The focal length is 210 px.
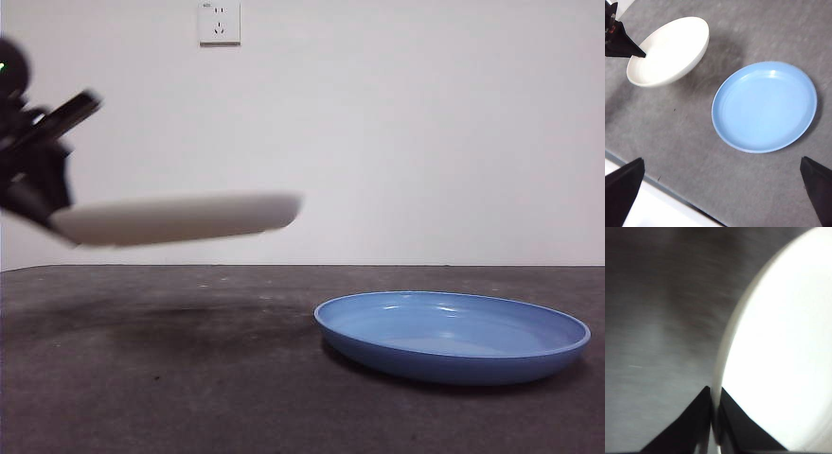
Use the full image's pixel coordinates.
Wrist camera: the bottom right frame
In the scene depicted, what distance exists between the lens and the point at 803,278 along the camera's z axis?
0.448 ft

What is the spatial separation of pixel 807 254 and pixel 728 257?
0.333 ft

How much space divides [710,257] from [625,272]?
0.079 metres

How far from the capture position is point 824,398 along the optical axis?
0.209 meters

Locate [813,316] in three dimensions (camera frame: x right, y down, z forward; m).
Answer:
(0.070, -0.018, 0.161)

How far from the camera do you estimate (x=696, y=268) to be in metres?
0.194

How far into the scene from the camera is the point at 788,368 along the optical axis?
0.532 feet

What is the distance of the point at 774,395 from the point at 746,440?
0.304 ft

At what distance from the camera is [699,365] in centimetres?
22.2

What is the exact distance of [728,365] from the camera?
0.411ft

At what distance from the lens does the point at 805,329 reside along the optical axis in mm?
161

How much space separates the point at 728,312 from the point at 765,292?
0.105 metres

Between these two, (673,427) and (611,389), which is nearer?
(673,427)

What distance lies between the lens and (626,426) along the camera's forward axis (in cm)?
18.7

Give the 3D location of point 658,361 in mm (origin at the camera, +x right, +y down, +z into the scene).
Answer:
(-54, 18, 192)

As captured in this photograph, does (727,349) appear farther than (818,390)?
No

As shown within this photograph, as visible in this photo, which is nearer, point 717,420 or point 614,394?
point 717,420
